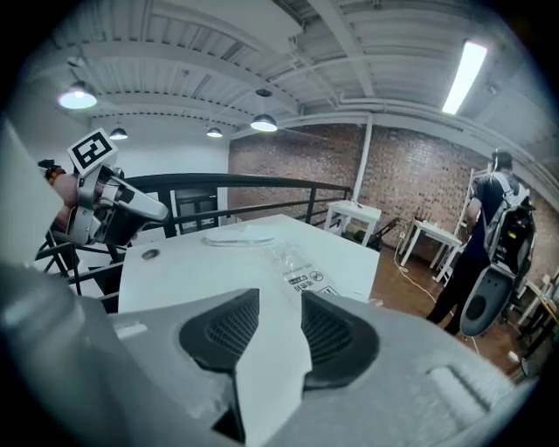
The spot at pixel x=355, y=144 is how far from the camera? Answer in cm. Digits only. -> 228.2
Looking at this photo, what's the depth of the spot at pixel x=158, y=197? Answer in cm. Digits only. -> 47.6
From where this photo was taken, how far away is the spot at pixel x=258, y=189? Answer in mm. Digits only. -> 4381
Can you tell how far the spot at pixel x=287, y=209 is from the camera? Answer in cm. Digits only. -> 376.9
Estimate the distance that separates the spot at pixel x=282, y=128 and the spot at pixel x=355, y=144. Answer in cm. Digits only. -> 195.5
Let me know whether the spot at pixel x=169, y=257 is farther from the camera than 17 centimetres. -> Yes
